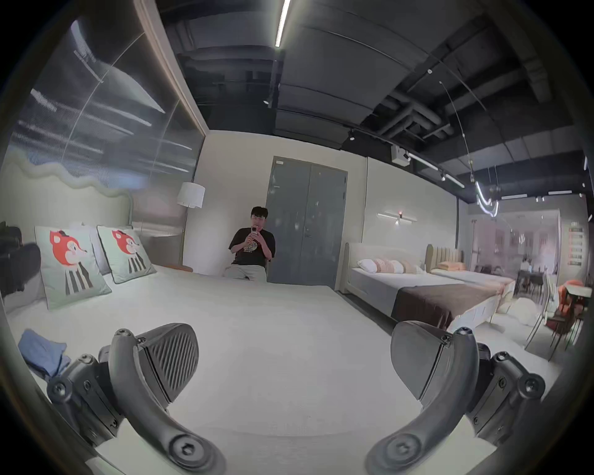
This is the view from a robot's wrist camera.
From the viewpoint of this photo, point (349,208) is 3.3 metres away.
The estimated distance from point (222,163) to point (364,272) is 3.1 metres.
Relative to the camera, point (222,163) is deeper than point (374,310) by 0.5 metres.
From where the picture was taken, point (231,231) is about 2.9 metres away.
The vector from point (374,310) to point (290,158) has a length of 2.9 metres.
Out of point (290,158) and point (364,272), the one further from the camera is point (290,158).
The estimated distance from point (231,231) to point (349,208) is 2.2 metres.
